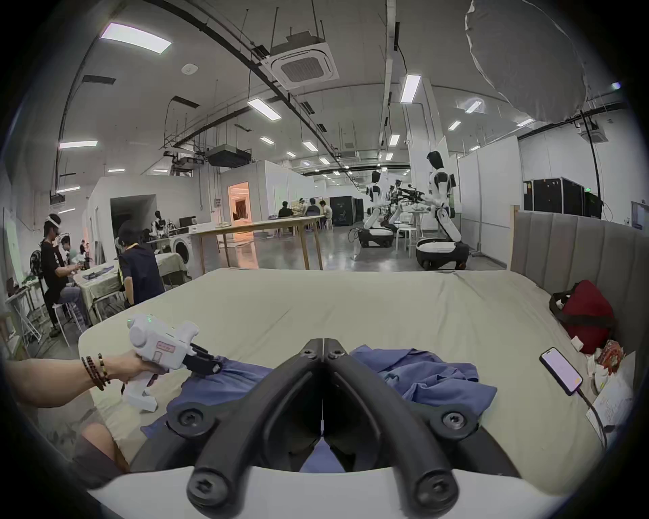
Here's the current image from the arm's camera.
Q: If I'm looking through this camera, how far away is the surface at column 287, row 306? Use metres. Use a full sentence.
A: The surface at column 287, row 306 is at a depth of 0.696 metres.
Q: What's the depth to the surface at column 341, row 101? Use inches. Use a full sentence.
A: The depth of the surface at column 341, row 101 is 217.8 inches.
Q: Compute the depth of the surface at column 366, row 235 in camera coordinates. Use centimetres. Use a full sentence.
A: The surface at column 366, row 235 has a depth from the camera of 369.1 centimetres.
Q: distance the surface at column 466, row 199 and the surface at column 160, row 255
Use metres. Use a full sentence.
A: The direct distance between the surface at column 466, row 199 and the surface at column 160, row 255 works out to 4.854 metres.
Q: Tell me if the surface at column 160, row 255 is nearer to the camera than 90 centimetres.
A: no
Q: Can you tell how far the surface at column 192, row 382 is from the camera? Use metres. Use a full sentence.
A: The surface at column 192, row 382 appears at a camera distance of 0.294 metres.
